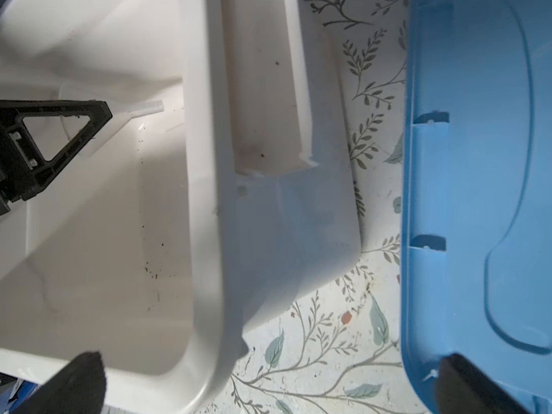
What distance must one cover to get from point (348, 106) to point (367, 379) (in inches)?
7.31

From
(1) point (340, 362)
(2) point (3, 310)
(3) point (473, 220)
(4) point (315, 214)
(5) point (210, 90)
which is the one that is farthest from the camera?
(2) point (3, 310)

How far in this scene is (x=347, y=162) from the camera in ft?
0.815

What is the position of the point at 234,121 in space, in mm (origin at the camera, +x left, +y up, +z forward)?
(15, 29, 119)

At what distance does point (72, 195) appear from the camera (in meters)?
0.360

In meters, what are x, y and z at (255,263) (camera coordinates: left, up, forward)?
(0.008, -0.019, 0.128)

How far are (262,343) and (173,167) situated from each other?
0.653 feet

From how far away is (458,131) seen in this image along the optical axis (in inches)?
8.39

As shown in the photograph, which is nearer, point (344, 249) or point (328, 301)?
point (344, 249)

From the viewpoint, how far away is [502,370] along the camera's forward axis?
0.200 m

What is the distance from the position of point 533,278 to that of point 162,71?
323 mm

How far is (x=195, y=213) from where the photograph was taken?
10.6 cm

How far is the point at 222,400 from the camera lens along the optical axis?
33.2 cm

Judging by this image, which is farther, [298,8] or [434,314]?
[434,314]

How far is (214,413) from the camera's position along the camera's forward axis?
0.338 metres

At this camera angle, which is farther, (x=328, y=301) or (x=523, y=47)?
(x=328, y=301)

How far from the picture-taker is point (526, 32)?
19.2 centimetres

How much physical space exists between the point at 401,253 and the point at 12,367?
0.230 m

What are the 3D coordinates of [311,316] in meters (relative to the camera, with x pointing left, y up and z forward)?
(-0.027, -0.079, 0.279)

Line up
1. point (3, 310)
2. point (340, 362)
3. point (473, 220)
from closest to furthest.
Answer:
1. point (473, 220)
2. point (340, 362)
3. point (3, 310)

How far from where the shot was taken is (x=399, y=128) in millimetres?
240

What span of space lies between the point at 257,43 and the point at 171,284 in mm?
301

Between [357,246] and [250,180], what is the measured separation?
14.2cm
